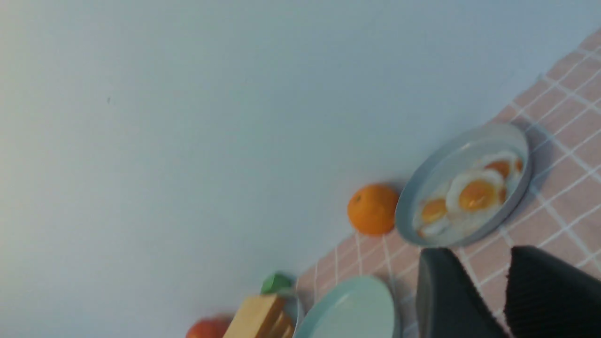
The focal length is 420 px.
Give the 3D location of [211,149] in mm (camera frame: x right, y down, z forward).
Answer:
(-139, -40, 609)

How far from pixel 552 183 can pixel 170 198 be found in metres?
0.510

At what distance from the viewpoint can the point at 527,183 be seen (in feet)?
1.461

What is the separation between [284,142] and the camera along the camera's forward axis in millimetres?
602

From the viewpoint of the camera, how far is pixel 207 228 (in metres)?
0.686

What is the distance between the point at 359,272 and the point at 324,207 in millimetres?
115

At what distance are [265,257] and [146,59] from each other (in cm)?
35.9

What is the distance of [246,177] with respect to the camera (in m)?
0.633

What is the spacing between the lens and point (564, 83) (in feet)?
1.672

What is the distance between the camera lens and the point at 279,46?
21.02 inches

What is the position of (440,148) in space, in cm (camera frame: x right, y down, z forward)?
(18.1, -3.9, 59.1)

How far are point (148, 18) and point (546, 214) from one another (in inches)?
19.33

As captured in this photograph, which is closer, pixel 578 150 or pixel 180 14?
pixel 578 150

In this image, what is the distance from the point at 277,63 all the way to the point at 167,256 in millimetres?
383

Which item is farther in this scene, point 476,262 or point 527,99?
point 527,99

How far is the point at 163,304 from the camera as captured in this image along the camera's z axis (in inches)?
30.61

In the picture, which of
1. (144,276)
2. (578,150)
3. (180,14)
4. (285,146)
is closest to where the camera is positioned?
(578,150)

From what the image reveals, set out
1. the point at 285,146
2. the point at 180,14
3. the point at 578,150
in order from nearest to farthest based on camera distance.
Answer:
the point at 578,150 → the point at 180,14 → the point at 285,146

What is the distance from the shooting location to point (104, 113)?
1.915 ft

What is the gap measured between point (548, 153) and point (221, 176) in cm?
42.5

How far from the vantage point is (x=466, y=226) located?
1.567 ft

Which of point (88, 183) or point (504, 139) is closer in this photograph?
point (504, 139)

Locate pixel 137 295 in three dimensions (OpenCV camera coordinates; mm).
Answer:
(-308, 212, 764)
